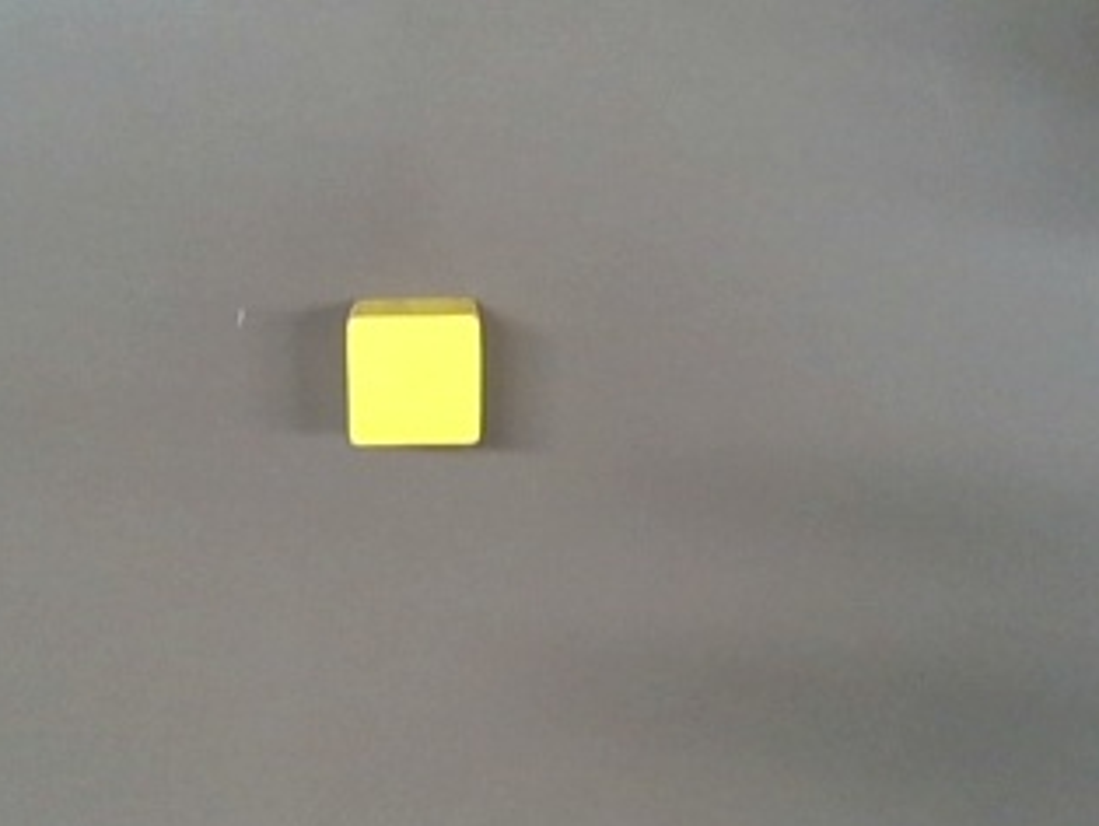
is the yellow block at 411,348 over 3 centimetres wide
Yes

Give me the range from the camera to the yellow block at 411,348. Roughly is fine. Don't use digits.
Fifty centimetres

